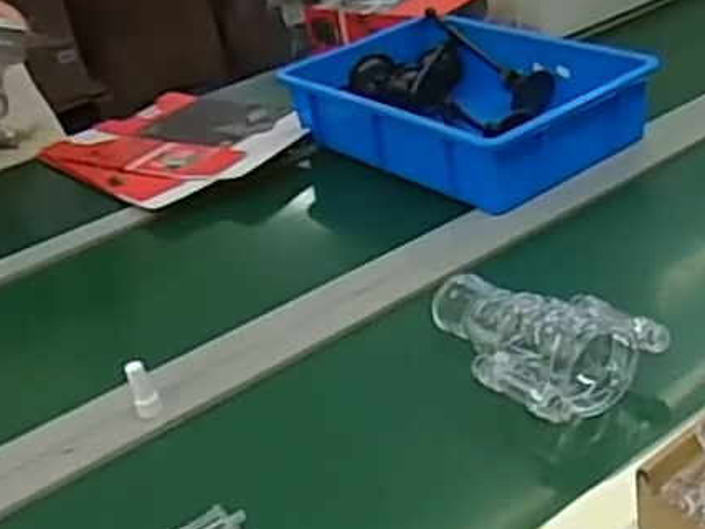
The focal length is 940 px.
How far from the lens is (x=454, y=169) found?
1010 mm

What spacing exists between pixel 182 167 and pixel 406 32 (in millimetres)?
362

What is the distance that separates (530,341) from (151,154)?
69.8 centimetres

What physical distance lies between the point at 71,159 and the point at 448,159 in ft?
1.88

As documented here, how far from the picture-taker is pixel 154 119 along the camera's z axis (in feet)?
4.61

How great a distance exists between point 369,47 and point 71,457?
0.73 metres

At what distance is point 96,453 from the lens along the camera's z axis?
77.5 cm

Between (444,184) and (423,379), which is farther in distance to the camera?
(444,184)

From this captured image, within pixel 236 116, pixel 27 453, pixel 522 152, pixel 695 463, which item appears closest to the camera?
pixel 695 463

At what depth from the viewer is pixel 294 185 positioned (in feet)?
4.19

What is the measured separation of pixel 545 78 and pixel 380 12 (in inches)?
13.87

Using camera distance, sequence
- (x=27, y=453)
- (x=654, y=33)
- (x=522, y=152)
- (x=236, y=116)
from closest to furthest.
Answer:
(x=27, y=453) < (x=522, y=152) < (x=236, y=116) < (x=654, y=33)

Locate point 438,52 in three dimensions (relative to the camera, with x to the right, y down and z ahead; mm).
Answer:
(119, -290, 1297)

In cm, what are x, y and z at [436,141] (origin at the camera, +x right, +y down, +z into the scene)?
(9.2, -13.3, 101.7)

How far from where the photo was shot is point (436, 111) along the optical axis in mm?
1317

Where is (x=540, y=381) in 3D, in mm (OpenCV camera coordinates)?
(141, 87, 687)

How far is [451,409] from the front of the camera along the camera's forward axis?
0.79 metres

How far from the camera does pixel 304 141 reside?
50.09 inches

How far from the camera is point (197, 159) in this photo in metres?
1.23

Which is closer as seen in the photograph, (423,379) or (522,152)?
(423,379)

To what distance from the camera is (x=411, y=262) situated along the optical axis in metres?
0.99

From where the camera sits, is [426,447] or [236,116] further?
[236,116]

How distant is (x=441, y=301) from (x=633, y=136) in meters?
0.42
